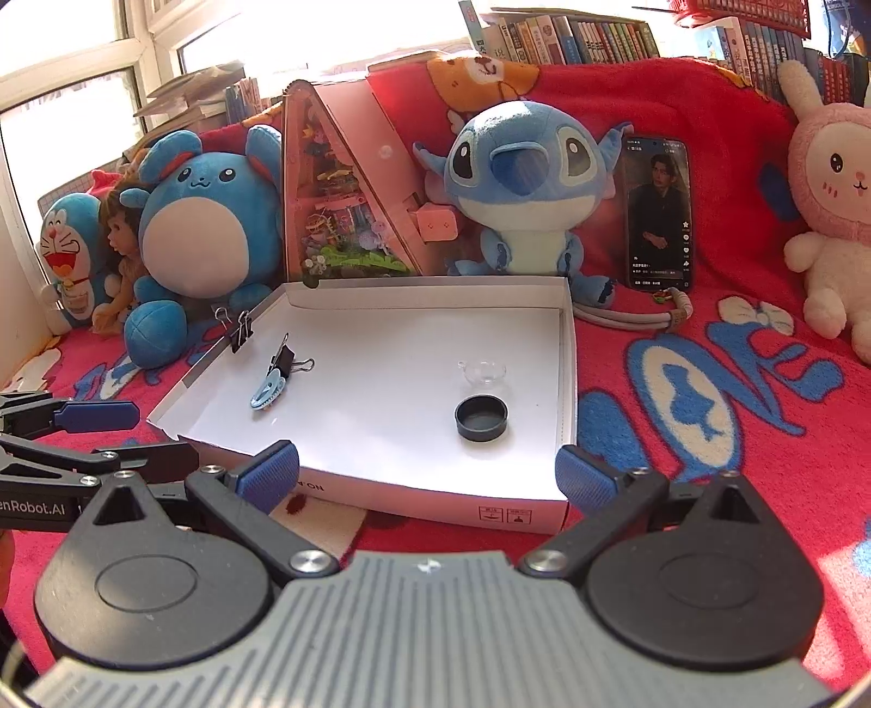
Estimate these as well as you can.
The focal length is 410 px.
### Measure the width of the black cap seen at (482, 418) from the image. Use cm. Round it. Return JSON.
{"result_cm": 3}

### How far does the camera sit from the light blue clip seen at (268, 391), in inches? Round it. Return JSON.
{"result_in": 12}

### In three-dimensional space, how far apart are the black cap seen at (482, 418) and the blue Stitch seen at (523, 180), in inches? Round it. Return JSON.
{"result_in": 7}

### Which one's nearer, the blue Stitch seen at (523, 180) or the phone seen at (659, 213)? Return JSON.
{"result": "blue Stitch"}

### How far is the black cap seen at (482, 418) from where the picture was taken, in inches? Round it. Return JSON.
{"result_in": 10}

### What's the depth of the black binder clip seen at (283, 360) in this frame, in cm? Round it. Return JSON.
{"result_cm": 33}

